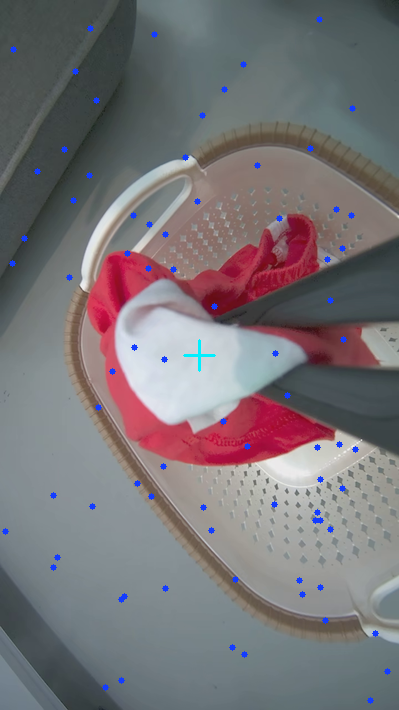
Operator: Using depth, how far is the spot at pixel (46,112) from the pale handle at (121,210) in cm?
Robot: 19.3 centimetres.
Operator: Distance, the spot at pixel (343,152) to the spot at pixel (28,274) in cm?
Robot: 40.8 centimetres.
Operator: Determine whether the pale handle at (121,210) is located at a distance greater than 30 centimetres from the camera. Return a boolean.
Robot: False
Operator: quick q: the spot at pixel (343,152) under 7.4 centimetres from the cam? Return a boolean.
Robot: False
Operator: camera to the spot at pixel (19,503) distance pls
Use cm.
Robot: 42.4 centimetres.
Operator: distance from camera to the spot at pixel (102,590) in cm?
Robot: 39.0 centimetres.
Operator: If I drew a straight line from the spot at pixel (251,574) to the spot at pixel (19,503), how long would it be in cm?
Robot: 41.4 centimetres.
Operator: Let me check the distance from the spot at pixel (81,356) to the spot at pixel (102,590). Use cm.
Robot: 39.6 centimetres.
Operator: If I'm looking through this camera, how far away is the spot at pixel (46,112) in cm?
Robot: 25.4 centimetres.
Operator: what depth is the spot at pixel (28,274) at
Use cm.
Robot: 39.4 centimetres.
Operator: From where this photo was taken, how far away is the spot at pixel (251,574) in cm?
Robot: 17.5 centimetres.
